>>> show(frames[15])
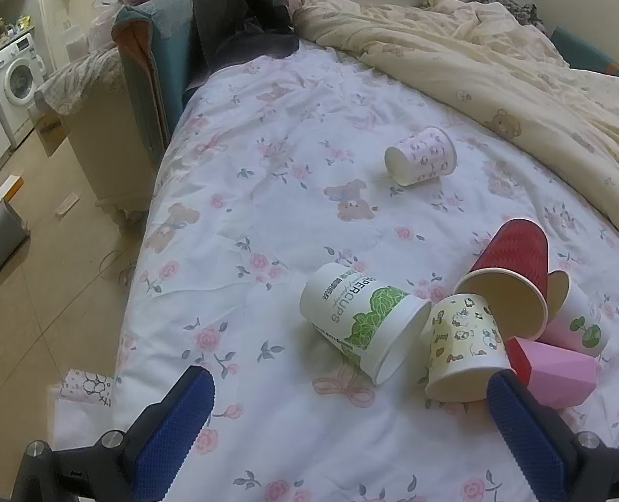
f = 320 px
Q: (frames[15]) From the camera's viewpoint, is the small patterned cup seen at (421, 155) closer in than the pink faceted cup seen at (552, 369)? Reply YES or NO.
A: NO.
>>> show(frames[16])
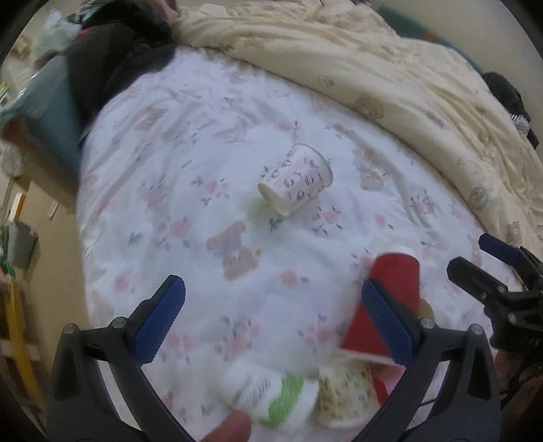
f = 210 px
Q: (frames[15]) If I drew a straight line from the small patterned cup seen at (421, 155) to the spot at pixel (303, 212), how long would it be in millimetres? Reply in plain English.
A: Straight-line distance, the small patterned cup seen at (421, 155) to the spot at pixel (303, 212): 154 mm.
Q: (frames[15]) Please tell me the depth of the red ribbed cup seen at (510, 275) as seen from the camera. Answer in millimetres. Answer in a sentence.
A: The z-distance from the camera to the red ribbed cup seen at (510, 275) is 208 mm.
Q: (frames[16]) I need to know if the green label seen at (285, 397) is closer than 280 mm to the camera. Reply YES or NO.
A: YES.
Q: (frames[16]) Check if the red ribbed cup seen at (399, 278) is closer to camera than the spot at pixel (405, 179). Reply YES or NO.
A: YES.
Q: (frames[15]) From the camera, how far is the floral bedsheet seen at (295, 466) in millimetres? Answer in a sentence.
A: The z-distance from the camera to the floral bedsheet seen at (295, 466) is 185 mm.
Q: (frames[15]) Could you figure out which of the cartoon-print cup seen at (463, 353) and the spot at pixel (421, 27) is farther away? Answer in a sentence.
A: Comparing how far the cartoon-print cup seen at (463, 353) and the spot at pixel (421, 27) are from the camera, the farther is the spot at pixel (421, 27).
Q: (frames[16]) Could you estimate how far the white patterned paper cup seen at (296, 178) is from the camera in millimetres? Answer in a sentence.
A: From the lens, the white patterned paper cup seen at (296, 178) is about 223 mm away.
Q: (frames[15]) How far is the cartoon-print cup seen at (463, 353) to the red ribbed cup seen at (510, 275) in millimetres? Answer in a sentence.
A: The cartoon-print cup seen at (463, 353) and the red ribbed cup seen at (510, 275) are 72 mm apart.
